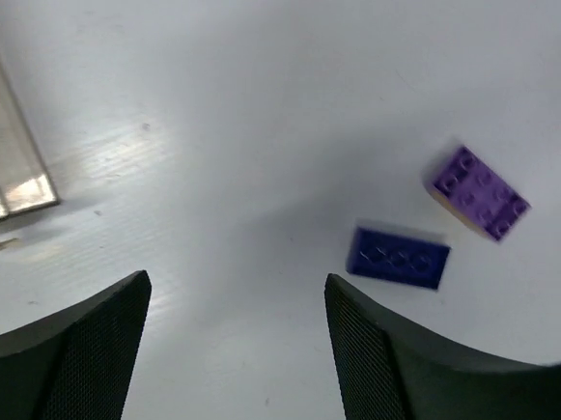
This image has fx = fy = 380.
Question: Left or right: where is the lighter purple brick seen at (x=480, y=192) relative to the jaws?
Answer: Right, no doubt.

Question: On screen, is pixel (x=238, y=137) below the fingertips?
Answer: No.

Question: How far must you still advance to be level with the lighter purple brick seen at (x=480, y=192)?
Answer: Something like 9.0 centimeters.

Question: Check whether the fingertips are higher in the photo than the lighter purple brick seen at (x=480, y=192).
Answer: No.

